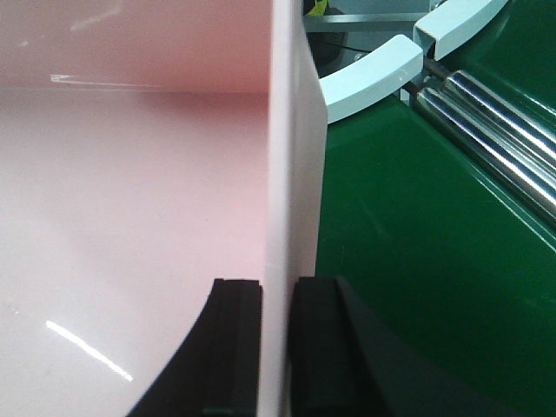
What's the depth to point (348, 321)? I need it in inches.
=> 3.4 in
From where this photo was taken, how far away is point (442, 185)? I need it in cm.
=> 40.7 cm
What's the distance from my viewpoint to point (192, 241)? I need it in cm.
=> 19.8 cm
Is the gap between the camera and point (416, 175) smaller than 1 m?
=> yes
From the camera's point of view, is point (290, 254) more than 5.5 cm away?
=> yes
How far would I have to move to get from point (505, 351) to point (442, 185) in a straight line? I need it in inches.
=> 6.0 in
